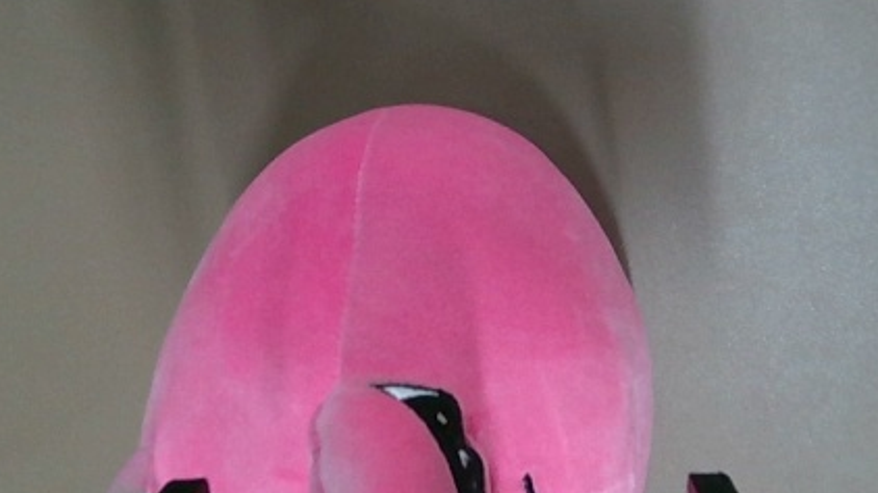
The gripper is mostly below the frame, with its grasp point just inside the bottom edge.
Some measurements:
Work out where to send the fingers, relative to themselves, to reach the plush at (419, 298). Answer in cm. Just the number. Use signs: + is right and up and forward. Answer: -0.9, 3.3, 2.9
